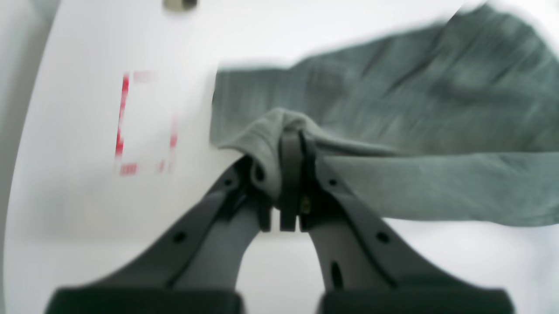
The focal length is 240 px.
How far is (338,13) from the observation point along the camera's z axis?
0.445 metres

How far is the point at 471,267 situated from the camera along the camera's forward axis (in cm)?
28.9

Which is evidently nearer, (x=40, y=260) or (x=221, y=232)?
(x=221, y=232)

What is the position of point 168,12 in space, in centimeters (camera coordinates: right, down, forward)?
(-22.0, -27.9, 44.6)

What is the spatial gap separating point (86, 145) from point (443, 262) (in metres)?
0.512

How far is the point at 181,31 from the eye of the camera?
0.429 m

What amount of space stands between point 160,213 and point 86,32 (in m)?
0.383

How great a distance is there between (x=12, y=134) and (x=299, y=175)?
62.1 cm

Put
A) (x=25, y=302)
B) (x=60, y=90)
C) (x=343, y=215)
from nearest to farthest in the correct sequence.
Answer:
(x=343, y=215) < (x=25, y=302) < (x=60, y=90)

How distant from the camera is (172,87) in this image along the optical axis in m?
0.385

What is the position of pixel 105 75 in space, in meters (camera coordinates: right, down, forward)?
(-0.298, -0.141, 0.393)

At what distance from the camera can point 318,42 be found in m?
0.419

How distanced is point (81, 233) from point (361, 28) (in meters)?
0.539

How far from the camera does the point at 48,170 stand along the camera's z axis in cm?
33.1

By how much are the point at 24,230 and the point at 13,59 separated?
37.7 cm

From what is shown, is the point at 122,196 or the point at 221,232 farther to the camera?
the point at 122,196

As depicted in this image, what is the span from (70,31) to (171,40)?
0.196 m

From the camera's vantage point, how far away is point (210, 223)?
6.8 centimetres

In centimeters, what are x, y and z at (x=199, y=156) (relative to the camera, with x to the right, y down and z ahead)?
(-12.2, -0.4, 34.1)

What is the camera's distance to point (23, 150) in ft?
1.126

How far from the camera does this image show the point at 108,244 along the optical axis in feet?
0.972

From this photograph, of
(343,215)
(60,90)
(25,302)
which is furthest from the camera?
(60,90)

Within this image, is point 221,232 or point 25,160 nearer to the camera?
point 221,232
